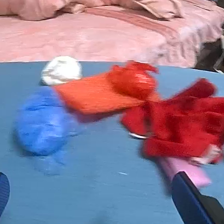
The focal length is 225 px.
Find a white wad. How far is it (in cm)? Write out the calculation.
Position in the image: (61, 70)
Edge pixels: (41, 74), (80, 65)
Size in pixels = √((80 - 41)² + (74 - 65)²) = 40 px
Physical size ≈ 6.8 cm
Depth = focal length × physical size / size in pixels = 225 × 6.8 / 40 = 38.2 cm
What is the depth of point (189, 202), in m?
0.085
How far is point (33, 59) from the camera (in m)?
0.572
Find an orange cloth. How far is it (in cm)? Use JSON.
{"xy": [91, 96], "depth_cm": 31.4}
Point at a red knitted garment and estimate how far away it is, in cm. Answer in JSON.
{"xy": [189, 126], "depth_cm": 23.3}
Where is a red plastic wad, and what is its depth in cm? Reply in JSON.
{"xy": [135, 79], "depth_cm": 30.2}
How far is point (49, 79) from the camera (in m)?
0.364
